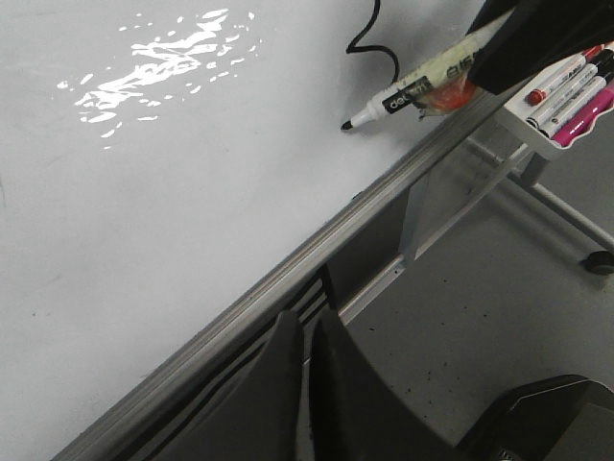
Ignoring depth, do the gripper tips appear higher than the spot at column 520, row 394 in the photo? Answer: yes
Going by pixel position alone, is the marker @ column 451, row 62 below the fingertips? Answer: no
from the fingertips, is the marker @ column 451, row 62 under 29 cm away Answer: yes
